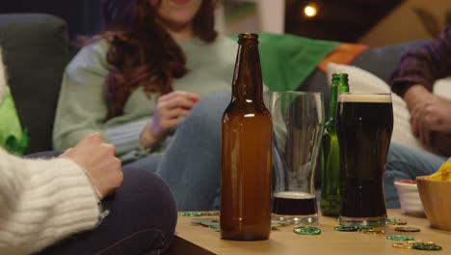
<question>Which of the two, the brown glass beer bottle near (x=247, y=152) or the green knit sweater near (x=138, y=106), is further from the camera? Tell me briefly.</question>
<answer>The green knit sweater, by depth.</answer>
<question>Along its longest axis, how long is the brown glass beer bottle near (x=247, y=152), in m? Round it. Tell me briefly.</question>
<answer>Around 0.3 m long.</answer>
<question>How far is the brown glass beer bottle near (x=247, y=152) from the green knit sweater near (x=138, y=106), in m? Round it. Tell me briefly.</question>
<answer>I'd say 1.1 m.</answer>
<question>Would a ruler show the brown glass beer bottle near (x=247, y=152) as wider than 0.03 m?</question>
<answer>yep</answer>
